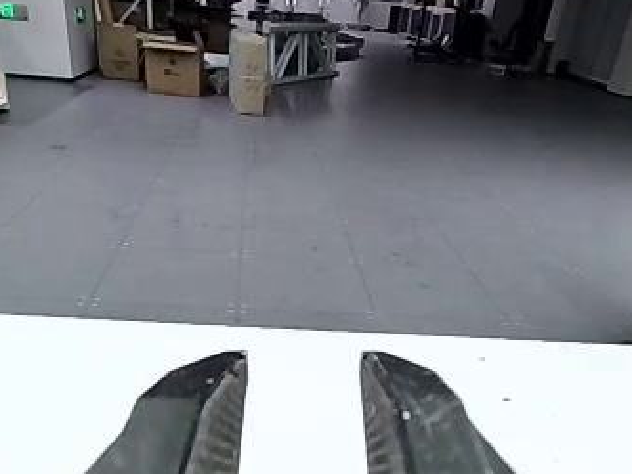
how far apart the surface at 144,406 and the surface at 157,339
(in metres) 0.345
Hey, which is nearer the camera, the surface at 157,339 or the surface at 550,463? surface at 550,463
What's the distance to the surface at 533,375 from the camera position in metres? 0.404
